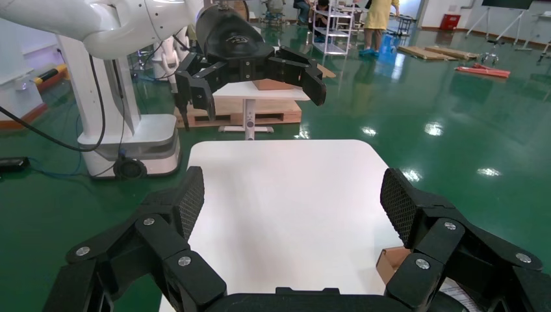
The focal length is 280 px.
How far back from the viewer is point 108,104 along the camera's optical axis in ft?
5.310

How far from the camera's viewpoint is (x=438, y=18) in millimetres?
6393

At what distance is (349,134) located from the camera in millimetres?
2593

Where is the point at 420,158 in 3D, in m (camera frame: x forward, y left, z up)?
(2.285, -1.157, 0.007)

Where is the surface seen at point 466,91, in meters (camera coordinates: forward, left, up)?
(3.501, -2.356, 0.846)

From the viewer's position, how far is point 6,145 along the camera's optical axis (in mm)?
2287

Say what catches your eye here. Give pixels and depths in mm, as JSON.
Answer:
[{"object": "box", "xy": [390, 260], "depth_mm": 490}]

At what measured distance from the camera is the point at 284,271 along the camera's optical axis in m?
0.526

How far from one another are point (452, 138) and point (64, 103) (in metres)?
3.855

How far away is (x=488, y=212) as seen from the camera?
1807 mm

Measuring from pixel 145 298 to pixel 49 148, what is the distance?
68.37 inches

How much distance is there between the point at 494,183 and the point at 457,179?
0.834ft

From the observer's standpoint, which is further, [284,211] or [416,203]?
[284,211]

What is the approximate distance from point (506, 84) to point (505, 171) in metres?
2.314

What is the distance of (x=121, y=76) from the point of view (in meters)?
1.614

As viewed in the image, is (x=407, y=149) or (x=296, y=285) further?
(x=407, y=149)

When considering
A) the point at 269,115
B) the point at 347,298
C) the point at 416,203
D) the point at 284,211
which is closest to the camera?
the point at 347,298

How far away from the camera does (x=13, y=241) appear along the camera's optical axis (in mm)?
1472
